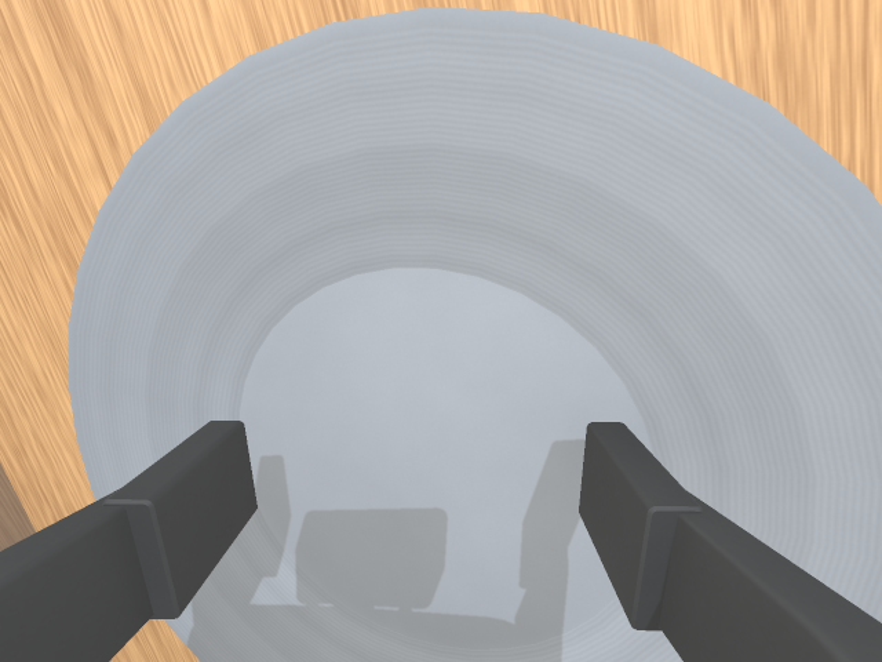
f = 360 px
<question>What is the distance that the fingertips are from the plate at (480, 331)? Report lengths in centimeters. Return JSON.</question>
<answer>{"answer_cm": 4.1}</answer>
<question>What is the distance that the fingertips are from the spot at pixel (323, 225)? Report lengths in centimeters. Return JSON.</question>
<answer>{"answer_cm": 7.0}</answer>
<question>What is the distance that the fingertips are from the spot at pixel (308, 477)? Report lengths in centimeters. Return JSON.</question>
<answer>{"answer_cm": 6.1}</answer>
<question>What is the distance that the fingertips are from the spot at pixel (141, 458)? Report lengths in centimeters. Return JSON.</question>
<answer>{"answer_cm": 11.2}</answer>
